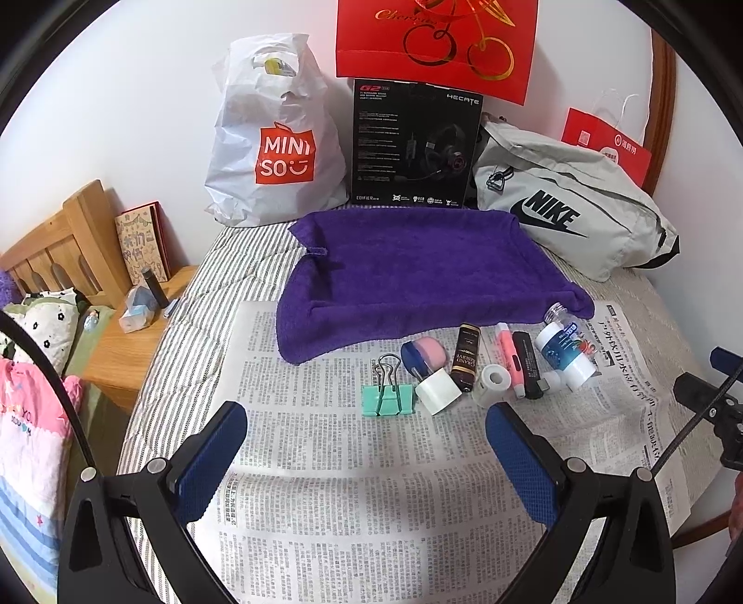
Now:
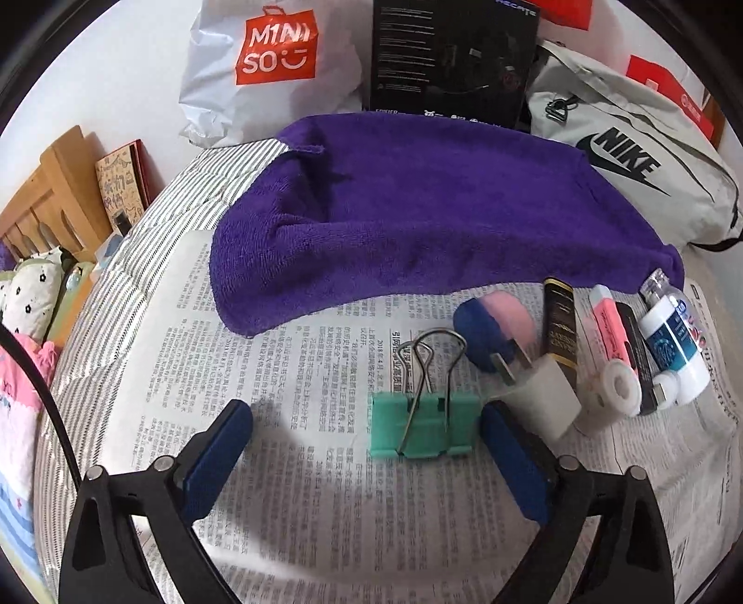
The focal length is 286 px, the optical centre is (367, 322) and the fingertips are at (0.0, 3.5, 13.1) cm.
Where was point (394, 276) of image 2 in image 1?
[370, 331]
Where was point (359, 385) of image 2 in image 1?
[356, 385]
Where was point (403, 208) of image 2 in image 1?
[376, 287]
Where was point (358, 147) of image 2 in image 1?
[346, 239]
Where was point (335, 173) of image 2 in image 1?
[332, 262]
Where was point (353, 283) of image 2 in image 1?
[349, 336]
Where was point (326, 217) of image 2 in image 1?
[330, 295]
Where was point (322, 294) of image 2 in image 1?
[334, 342]
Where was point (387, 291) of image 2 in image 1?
[367, 339]
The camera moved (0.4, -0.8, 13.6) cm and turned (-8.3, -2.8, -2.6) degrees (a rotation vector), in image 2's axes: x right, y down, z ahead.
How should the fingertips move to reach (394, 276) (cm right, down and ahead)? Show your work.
In image 1: (370, 331)
Lens distortion: small
Without the rotation = (370, 331) rotated by (8.3, 2.8, 2.6) degrees = (385, 290)
Disparity in y = 290 − 276 = 14 px
Pixels from centre = 290 − 322 = -32 px
Depth = (focal length × move down − pixels from centre × move ahead) ÷ disparity = (286 × (-0.8) − (-32) × 13.6) ÷ 14 = (-228.8 − (-435.2)) ÷ 14 = 206.4 ÷ 14 = 14.7 cm
Right of the camera = (x − centre x) × depth ÷ focal length = (394 − 367) × 14.7 ÷ 286 = 1.4 cm
Down from the camera = (y − centre y) × depth ÷ focal length = (276 − 322) × 14.7 ÷ 286 = -2.4 cm
From the fingertips = (right, down, depth) − fingertips = (1.4, -2.4, 14.7) − (0.0, 3.5, 13.1) = (1.4, -5.9, 1.6) cm
Would the fingertips close on that exact spot? no
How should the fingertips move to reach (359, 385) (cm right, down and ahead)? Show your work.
In image 1: (356, 385)
Lens distortion: small
Without the rotation = (356, 385) rotated by (8.3, 2.8, 2.6) degrees = (368, 342)
Disparity in y = 342 − 385 = -43 px
Pixels from centre = 342 − 322 = 20 px
Depth = (focal length × move down − pixels from centre × move ahead) ÷ disparity = (286 × (-0.8) − 20 × 13.6) ÷ (-43) = (-228.8 − 272) ÷ (-43) = -500.8 ÷ (-43) = 11.6 cm
Right of the camera = (x − centre x) × depth ÷ focal length = (359 − 367) × 11.6 ÷ 286 = -0.3 cm
Down from the camera = (y − centre y) × depth ÷ focal length = (385 − 322) × 11.6 ÷ 286 = 2.6 cm
From the fingertips = (right, down, depth) − fingertips = (-0.3, 2.6, 11.6) − (0.0, 3.5, 13.1) = (-0.3, -0.9, -1.5) cm
Would the fingertips close on that exact spot? maybe
